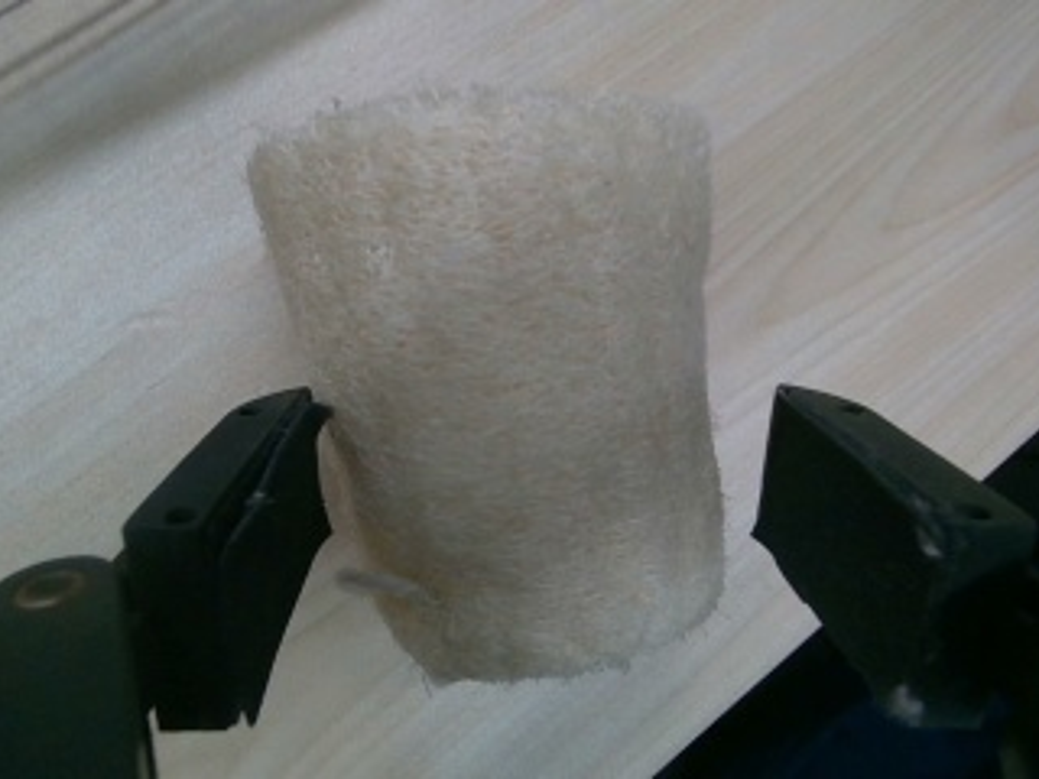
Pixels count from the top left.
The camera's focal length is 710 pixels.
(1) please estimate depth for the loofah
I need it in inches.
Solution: Maybe 3.2 inches.
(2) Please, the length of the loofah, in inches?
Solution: Around 2.8 inches, longest side.
